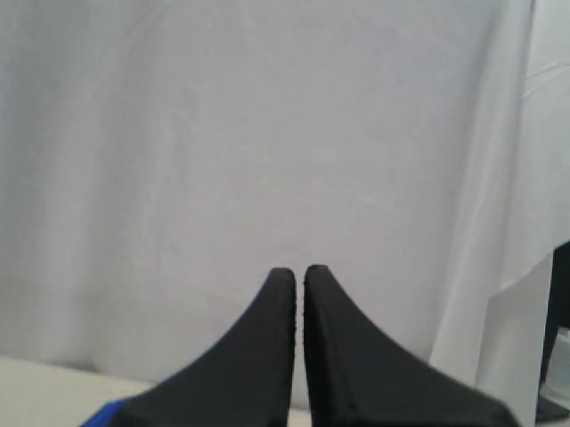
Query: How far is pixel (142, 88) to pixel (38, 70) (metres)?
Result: 0.162
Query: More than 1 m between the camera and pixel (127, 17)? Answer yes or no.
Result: no
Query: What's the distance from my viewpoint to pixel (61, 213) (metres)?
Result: 0.717
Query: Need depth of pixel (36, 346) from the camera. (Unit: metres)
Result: 0.717
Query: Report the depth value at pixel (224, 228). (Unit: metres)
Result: 0.743
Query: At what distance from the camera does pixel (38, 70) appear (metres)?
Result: 0.712
